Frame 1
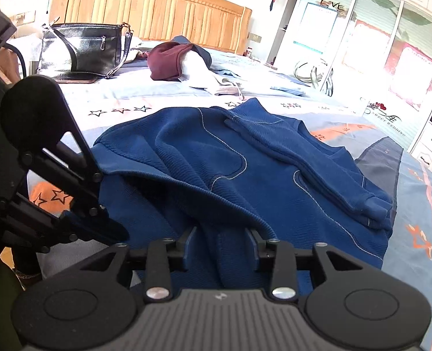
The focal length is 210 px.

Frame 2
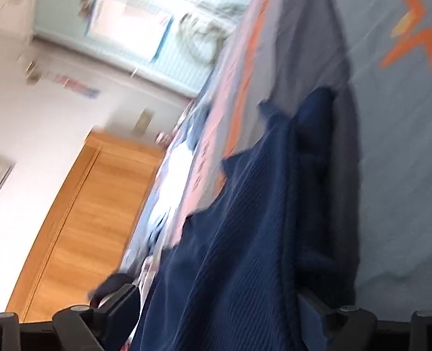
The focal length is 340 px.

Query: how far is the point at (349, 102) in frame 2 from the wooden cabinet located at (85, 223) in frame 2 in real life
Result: 179.0cm.
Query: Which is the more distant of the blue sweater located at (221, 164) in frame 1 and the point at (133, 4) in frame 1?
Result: The point at (133, 4) in frame 1.
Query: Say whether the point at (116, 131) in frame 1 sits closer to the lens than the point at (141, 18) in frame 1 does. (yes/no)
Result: Yes.
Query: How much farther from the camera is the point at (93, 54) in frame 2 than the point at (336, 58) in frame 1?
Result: 76.8cm.
